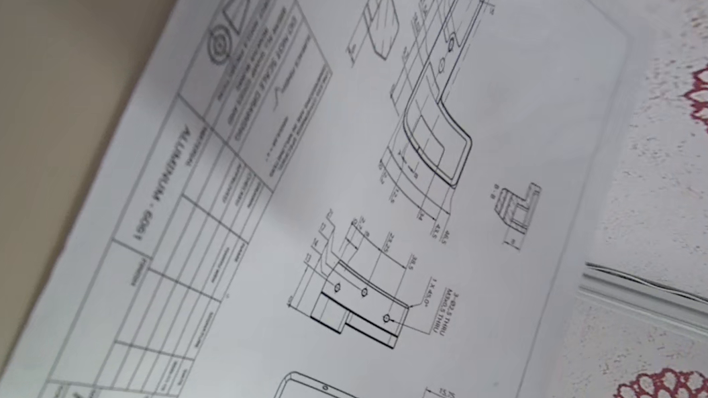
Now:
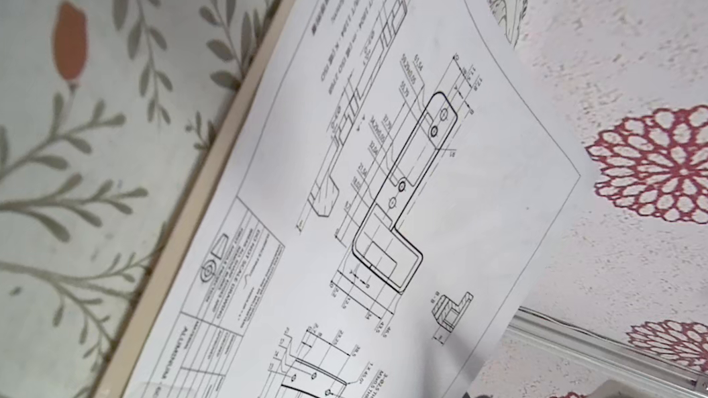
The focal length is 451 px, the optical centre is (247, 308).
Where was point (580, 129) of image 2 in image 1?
[683, 45]
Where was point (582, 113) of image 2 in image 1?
[689, 26]
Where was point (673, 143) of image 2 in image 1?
out of view
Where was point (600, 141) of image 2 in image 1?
out of view
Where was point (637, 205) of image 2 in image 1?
out of view
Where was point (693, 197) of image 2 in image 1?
out of view
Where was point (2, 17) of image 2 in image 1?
out of view
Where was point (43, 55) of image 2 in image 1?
out of view
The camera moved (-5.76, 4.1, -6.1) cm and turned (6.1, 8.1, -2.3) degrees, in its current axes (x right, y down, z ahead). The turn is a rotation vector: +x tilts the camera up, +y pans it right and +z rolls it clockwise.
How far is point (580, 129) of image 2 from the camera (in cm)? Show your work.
Match in image 1: (683, 45)
Lens distortion: small, but non-square pixels can throw off triangulation
Estimated depth ≈ 45.2 cm
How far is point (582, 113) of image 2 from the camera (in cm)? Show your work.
Match in image 1: (689, 26)
Lens distortion: small, but non-square pixels can throw off triangulation
Estimated depth ≈ 43.5 cm
